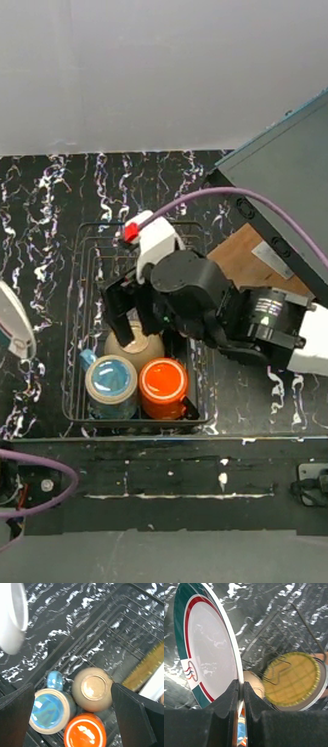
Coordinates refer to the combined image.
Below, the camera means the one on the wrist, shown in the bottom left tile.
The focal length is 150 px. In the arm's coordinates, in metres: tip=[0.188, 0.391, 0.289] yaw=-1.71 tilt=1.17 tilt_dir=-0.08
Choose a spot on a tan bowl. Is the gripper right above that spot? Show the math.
Tan bowl: at (92, 694)
Spot straight below the gripper: (86, 699)
Error right in the image ≈ 0.014 m
Error up in the image ≈ 0.009 m
Image right, in the arm's axes = (cos(yaw), sin(yaw)) = (cos(-1.71), sin(-1.71)) = (-0.139, -0.990)
Image up, in the arm's axes = (-sin(yaw), cos(yaw)) = (0.990, -0.139)
Move = error right * image right + error up * image up = 0.014 * (-0.139, -0.990) + 0.009 * (0.990, -0.139) = (0.007, -0.015) m
Goal = tip + move = (0.188, 0.391) + (0.007, -0.015) = (0.195, 0.376) m
Length of the move = sqrt(0.007^2 + (-0.015)^2) = 0.017 m
Lined up (within 0.02 m)? 0.017 < 0.02, so yes
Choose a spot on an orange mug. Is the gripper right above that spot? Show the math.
Orange mug: at (85, 733)
Spot straight below the gripper: (86, 699)
Error right in the image ≈ -0.001 m
Error up in the image ≈ -0.066 m
Image right, in the arm's axes = (cos(yaw), sin(yaw)) = (cos(-1.71), sin(-1.71)) = (-0.139, -0.990)
Image up, in the arm's axes = (-sin(yaw), cos(yaw)) = (0.990, -0.139)
Move = error right * image right + error up * image up = -0.001 * (-0.139, -0.990) + (-0.066) * (0.990, -0.139) = (-0.065, 0.010) m
Goal = tip + move = (0.188, 0.391) + (-0.065, 0.010) = (0.123, 0.401) m
Length of the move = sqrt((-0.065)^2 + 0.010^2) = 0.066 m
Lined up (within 0.02 m)? 0.066 >= 0.02, so no
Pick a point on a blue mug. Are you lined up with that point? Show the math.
Blue mug: at (49, 711)
Spot straight below the gripper: (86, 699)
Error right in the image ≈ -0.065 m
Error up in the image ≈ -0.024 m
Image right, in the arm's axes = (cos(yaw), sin(yaw)) = (cos(-1.71), sin(-1.71)) = (-0.139, -0.990)
Image up, in the arm's axes = (-sin(yaw), cos(yaw)) = (0.990, -0.139)
Move = error right * image right + error up * image up = -0.065 * (-0.139, -0.990) + (-0.024) * (0.990, -0.139) = (-0.015, 0.068) m
Goal = tip + move = (0.188, 0.391) + (-0.015, 0.068) = (0.173, 0.459) m
Length of the move = sqrt((-0.015)^2 + 0.068^2) = 0.070 m
Lined up (within 0.02 m)? 0.070 >= 0.02, so no
